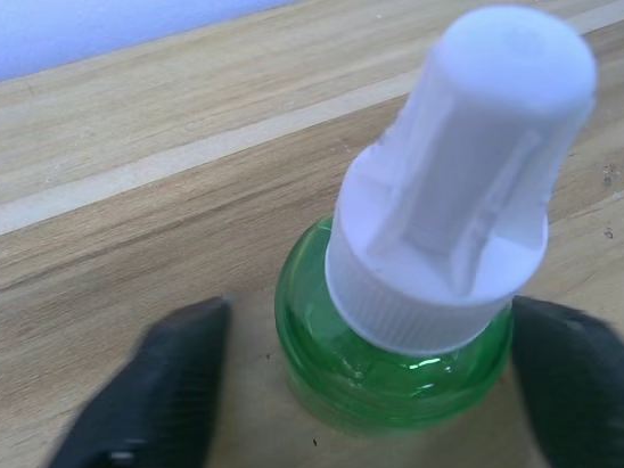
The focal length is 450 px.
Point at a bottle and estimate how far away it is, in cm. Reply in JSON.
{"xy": [396, 289], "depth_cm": 5.9}
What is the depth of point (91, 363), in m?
0.10
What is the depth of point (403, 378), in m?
0.07
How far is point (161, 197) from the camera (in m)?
0.13
